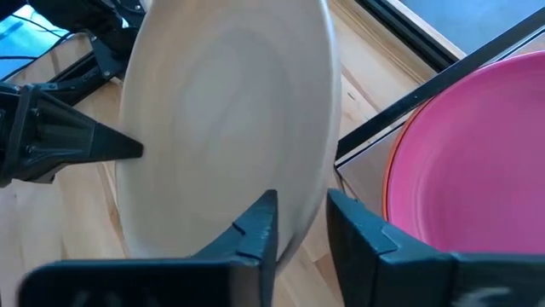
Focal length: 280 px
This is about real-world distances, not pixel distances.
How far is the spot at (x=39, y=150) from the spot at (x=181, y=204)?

They're about 10.0 cm apart.

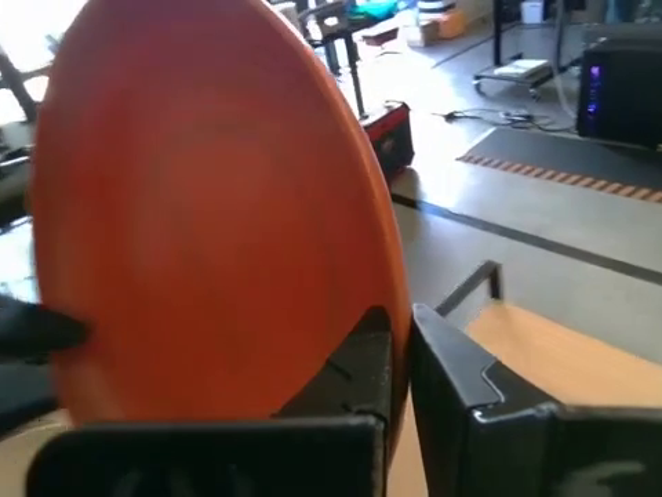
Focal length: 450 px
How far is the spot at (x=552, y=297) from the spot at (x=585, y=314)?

They're about 13.2 cm apart.

